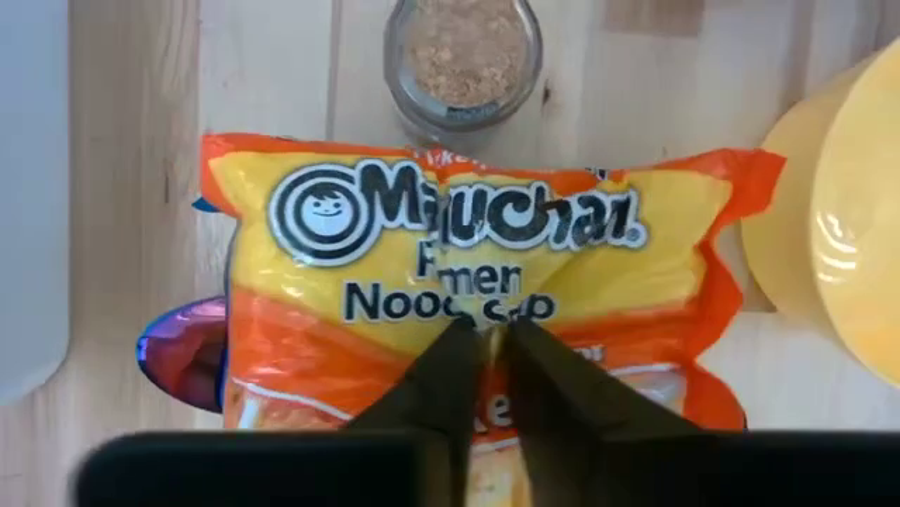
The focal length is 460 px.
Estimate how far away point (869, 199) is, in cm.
16.5
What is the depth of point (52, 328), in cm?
15.1
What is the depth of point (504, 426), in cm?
10.5
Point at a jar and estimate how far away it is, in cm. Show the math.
Pixel: (464, 44)
Opposite edges: (386, 76), (537, 76)
Span in pixels = 537 - 386 = 151 px
Actual span ≈ 3.7 cm
Depth = focal length * actual span / span in pixels = 460 * 3.7 / 151 = 11.3 cm
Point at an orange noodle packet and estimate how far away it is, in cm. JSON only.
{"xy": [398, 238], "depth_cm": 10.9}
